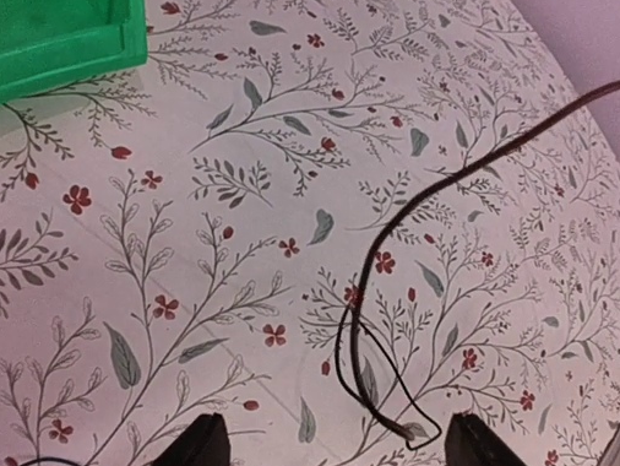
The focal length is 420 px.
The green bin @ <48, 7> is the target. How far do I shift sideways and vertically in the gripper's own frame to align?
left by 21.4cm and up by 13.2cm
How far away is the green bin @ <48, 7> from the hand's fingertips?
approx 33.0cm
